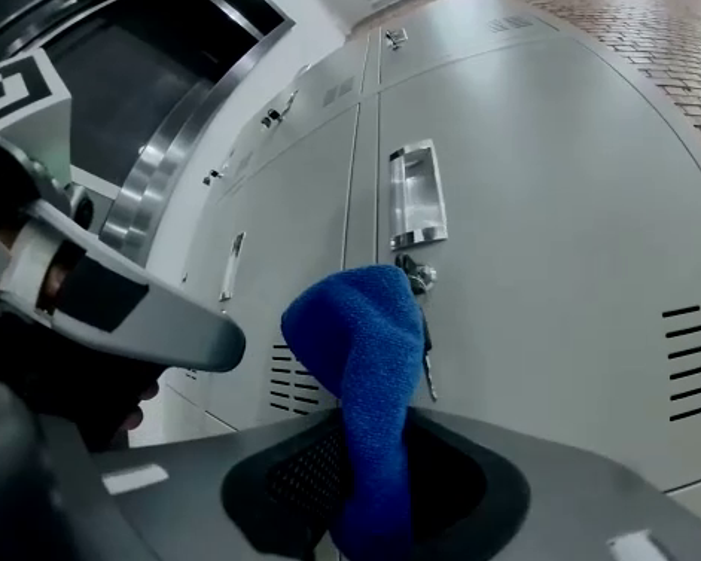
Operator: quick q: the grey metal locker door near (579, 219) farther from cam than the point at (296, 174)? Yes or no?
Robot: No.
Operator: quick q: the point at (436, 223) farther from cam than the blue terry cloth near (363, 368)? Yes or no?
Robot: Yes.
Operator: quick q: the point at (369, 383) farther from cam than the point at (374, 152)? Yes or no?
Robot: No.
